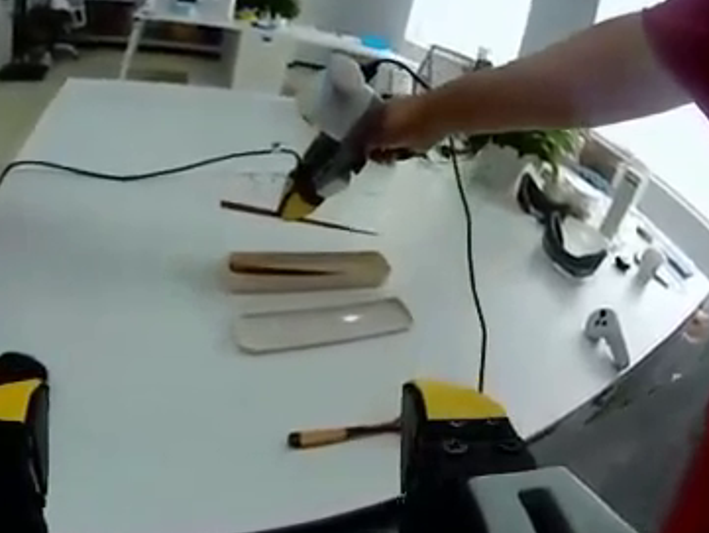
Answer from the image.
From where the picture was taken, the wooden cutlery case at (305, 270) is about 56 centimetres away.
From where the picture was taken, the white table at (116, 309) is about 41 centimetres away.
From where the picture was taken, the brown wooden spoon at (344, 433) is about 39 centimetres away.
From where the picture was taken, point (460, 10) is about 362 centimetres away.
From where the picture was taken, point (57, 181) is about 53 centimetres away.
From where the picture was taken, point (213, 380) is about 39 centimetres away.
